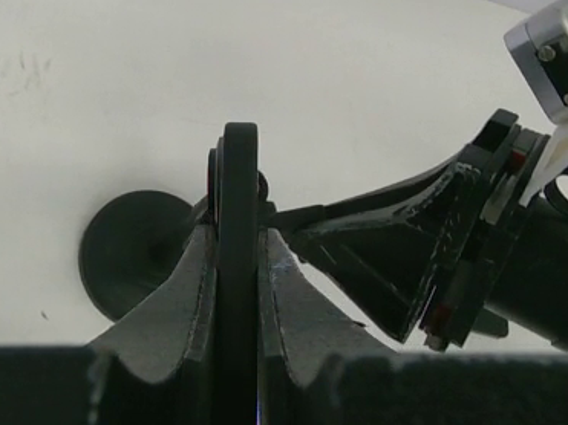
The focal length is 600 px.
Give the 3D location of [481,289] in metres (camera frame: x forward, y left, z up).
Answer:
(0.259, -0.082, -0.032)

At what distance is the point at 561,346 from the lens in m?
0.262

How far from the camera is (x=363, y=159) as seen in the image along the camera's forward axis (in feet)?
2.015

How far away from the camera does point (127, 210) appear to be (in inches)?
18.26

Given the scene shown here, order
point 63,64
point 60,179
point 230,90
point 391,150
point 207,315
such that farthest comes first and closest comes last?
point 391,150 → point 230,90 → point 63,64 → point 60,179 → point 207,315

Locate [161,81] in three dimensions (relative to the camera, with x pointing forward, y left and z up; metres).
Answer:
(0.526, 0.110, 0.117)

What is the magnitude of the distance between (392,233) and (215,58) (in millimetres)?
345

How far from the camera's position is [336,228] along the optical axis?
29.7 cm

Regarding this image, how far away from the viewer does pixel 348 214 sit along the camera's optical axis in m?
0.315

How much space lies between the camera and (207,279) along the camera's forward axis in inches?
4.19

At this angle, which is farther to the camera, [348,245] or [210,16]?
[210,16]

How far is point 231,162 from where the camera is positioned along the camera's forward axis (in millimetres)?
124

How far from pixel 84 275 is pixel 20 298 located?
0.153ft

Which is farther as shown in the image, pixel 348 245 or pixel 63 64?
pixel 63 64

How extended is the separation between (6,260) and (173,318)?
37.8cm

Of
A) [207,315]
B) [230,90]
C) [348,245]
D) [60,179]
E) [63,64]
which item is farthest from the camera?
[230,90]

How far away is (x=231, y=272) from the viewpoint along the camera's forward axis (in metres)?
0.115

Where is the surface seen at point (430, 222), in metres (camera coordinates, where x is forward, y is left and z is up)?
(0.266, -0.064, -0.004)

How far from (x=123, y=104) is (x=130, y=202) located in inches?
3.62

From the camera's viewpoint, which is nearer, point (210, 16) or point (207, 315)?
point (207, 315)

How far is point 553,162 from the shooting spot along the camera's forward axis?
24.0cm

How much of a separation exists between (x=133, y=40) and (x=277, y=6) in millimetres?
174

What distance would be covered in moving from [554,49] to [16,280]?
0.368 meters
